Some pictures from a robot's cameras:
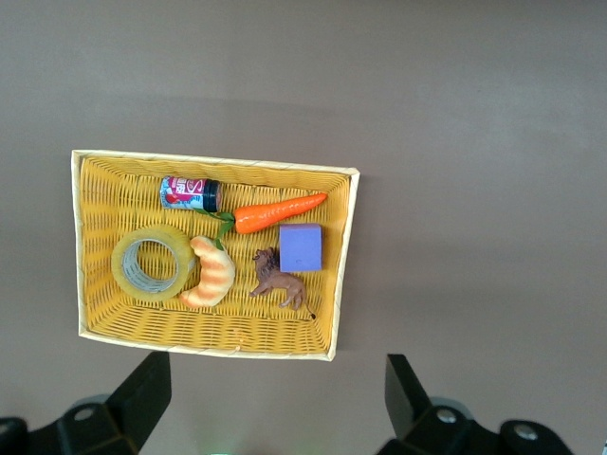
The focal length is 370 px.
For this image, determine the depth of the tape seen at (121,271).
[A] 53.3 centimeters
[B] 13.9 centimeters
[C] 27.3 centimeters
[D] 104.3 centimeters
[A]

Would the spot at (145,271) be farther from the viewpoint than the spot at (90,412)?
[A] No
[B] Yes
[B]

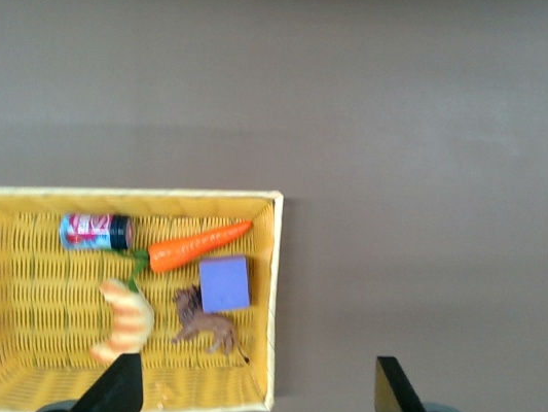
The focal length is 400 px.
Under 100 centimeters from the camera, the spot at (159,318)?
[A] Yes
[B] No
[A]

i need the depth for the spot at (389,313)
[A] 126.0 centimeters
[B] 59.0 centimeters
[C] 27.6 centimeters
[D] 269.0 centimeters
[B]

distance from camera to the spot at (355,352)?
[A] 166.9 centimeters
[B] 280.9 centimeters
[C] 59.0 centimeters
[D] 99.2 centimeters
[C]

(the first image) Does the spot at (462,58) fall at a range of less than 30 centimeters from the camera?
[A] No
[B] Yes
[A]

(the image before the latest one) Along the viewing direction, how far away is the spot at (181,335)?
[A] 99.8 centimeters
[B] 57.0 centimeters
[B]

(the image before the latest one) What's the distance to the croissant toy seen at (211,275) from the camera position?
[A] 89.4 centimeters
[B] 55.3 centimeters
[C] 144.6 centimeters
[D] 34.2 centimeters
[B]

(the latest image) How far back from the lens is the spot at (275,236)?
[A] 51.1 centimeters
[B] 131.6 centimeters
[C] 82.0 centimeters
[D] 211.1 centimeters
[A]

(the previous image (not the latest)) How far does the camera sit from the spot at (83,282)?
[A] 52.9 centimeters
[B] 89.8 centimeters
[A]

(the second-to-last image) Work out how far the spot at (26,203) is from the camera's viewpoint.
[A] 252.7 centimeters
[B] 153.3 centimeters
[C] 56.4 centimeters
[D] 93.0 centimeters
[C]

